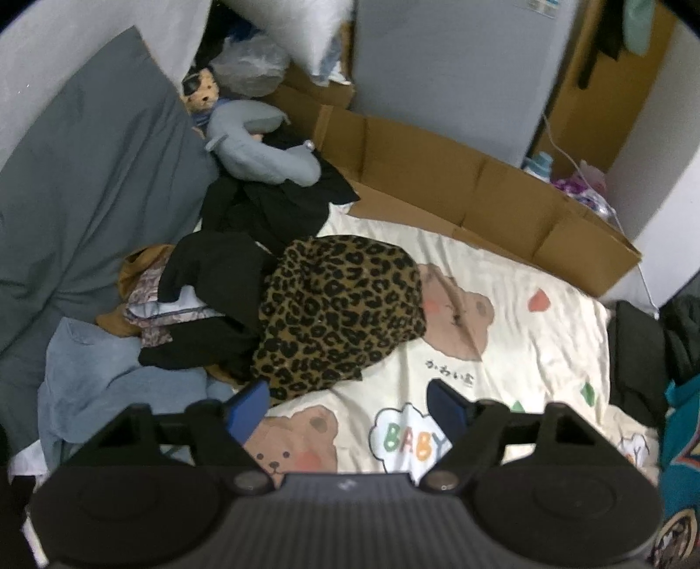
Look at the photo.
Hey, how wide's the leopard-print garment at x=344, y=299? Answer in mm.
207 mm
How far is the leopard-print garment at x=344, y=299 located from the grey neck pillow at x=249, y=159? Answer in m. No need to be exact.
0.28 m
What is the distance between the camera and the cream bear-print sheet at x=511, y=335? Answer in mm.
518 mm
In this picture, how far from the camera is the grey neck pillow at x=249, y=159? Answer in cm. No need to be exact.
47 cm
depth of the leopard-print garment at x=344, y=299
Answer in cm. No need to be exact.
40 cm
